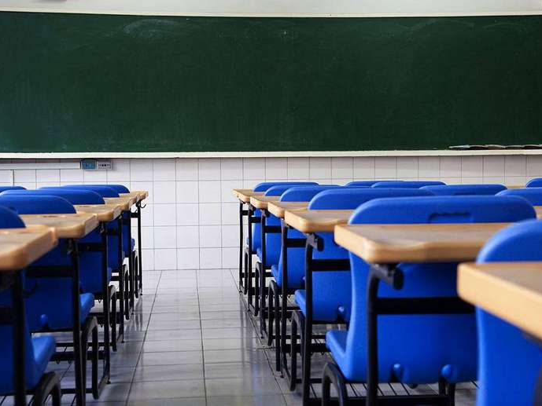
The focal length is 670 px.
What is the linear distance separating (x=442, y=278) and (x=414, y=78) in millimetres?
5413

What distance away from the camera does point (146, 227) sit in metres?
6.71

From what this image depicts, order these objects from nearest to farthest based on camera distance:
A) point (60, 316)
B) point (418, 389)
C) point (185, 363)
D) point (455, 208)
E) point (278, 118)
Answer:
point (455, 208)
point (60, 316)
point (418, 389)
point (185, 363)
point (278, 118)

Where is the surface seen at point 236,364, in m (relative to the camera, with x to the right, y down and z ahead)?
(-0.17, 0.81, 3.37)

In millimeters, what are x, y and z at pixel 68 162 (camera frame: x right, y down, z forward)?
(-1930, -390, 6459)

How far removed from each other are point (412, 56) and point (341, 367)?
542 cm

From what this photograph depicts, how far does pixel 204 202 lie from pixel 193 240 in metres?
0.40

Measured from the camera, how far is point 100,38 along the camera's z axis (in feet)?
20.9

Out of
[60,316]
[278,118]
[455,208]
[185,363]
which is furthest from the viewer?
[278,118]

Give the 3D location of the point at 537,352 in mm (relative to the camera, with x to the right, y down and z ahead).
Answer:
(404, 227, 1018)

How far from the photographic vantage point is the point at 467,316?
1645 millimetres

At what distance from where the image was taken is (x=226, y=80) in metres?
6.55

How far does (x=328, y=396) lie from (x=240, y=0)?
529 cm

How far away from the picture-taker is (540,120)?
677 centimetres

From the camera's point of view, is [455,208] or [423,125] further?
[423,125]

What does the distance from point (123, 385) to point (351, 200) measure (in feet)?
4.79

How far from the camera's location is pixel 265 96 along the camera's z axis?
6.58m

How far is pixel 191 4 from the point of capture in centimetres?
654

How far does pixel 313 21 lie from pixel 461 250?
5729mm

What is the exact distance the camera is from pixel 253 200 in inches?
142

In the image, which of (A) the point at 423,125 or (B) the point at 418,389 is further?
(A) the point at 423,125

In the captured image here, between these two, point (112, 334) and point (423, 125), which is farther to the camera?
point (423, 125)

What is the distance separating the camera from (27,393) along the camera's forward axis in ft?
5.49
